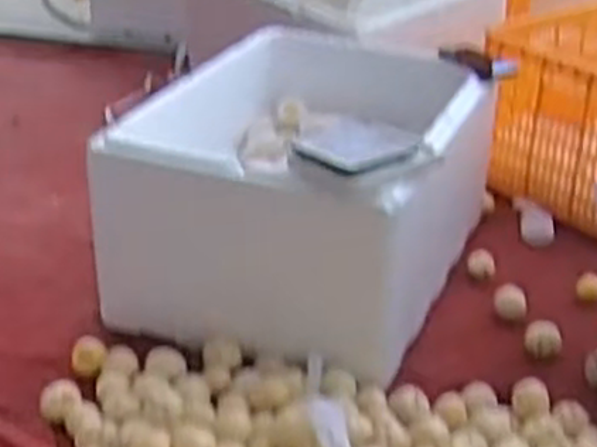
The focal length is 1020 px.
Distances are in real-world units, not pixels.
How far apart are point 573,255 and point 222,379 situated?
73.3 centimetres

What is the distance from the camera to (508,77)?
1846mm

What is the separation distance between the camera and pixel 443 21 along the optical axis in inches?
83.22

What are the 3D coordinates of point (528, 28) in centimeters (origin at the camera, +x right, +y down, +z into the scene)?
(46.7, -39.6, 204.4)

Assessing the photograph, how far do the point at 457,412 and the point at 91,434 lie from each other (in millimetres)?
453

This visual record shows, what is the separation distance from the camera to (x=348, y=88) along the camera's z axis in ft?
5.994

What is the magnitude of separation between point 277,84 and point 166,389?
667 mm

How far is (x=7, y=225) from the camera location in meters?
1.833

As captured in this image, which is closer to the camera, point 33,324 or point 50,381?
point 50,381

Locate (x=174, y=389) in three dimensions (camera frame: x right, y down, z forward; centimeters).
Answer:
(-16.0, 21.6, 136.1)

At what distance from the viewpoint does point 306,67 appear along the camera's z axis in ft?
5.986

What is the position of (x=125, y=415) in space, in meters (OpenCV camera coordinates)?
(-0.217, 0.241, 1.319)

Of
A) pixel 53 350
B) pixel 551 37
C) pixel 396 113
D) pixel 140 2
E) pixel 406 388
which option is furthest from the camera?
pixel 140 2

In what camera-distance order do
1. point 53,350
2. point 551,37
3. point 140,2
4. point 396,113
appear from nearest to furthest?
point 53,350, point 396,113, point 551,37, point 140,2

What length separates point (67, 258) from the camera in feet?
5.688

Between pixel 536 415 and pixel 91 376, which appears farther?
pixel 91 376

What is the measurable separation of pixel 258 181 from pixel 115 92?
47.22 inches

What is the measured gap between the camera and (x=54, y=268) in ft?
5.596

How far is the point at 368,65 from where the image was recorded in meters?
1.834

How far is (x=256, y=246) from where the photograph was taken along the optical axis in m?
1.510

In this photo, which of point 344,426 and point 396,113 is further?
point 396,113

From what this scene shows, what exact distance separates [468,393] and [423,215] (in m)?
0.248

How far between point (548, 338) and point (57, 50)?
5.500ft
